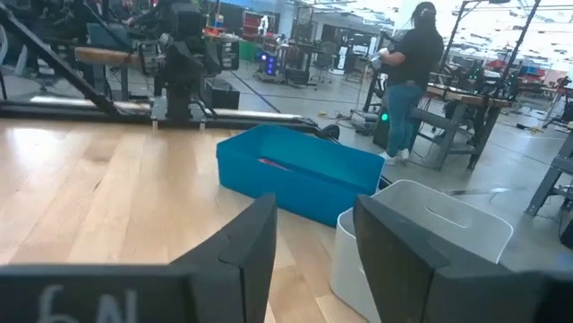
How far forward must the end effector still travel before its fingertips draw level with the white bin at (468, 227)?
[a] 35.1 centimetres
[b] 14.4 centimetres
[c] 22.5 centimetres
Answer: [c]
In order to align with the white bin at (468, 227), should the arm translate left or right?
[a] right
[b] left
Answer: [a]
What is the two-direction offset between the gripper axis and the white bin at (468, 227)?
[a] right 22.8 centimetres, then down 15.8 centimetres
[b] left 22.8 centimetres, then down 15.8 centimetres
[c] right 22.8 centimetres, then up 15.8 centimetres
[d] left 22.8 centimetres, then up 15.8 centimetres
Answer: [a]
